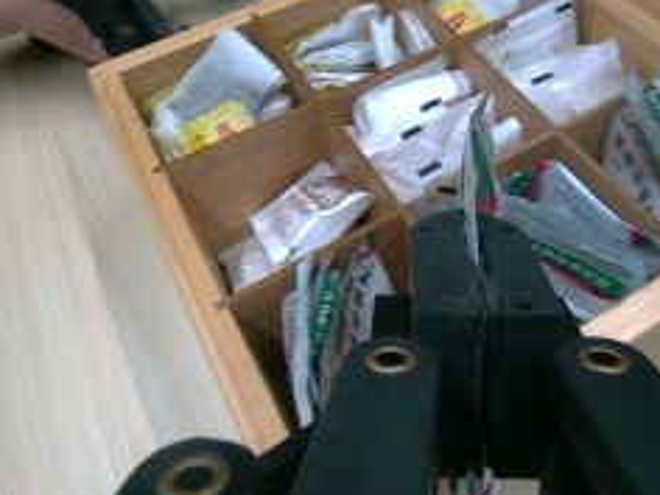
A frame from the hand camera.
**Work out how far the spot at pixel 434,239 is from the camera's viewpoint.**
The estimated depth of the spot at pixel 434,239 from the camera is 0.103 metres.

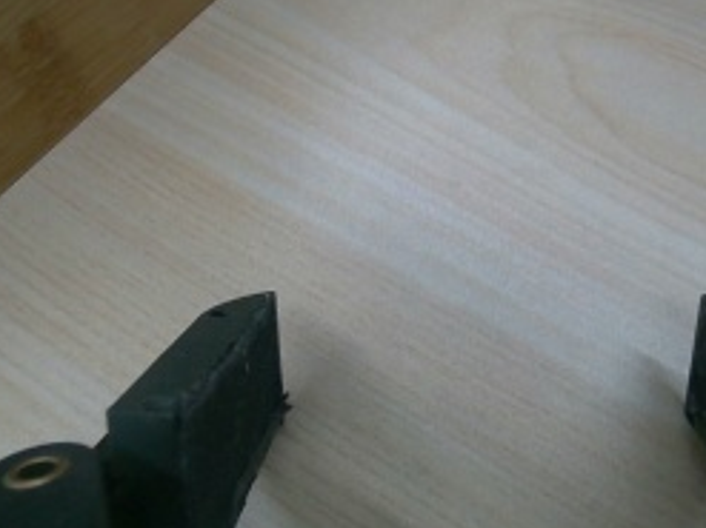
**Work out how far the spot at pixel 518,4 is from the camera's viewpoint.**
The estimated depth of the spot at pixel 518,4 from the camera is 0.145 metres.

